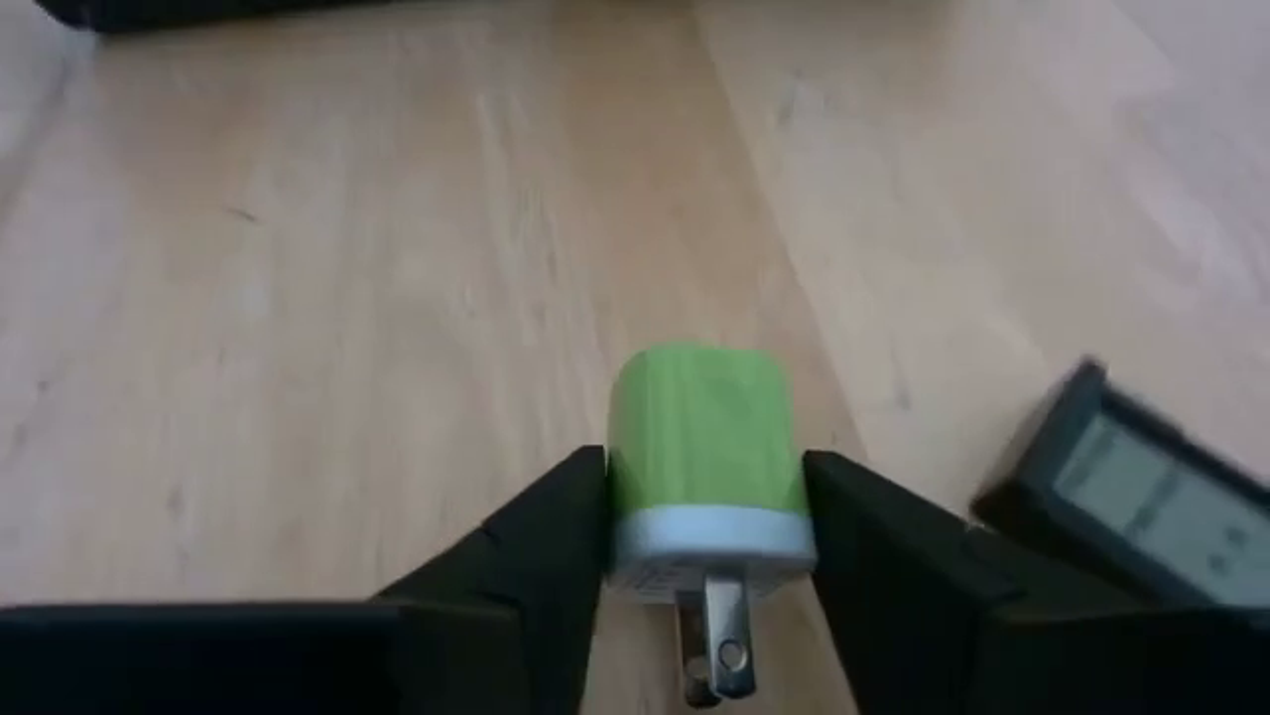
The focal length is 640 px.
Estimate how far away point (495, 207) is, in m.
0.156
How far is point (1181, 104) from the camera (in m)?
0.182
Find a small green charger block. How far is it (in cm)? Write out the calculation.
Pixel: (703, 455)
Endpoints: (709, 348), (713, 570)
Apparent size = sqrt((713 - 709)^2 + (570 - 348)^2) = 222 px
Physical size: about 3.3 cm
Depth = focal length * physical size / apparent size = 640 * 3.3 / 222 = 9.5 cm
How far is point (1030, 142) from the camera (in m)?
0.172
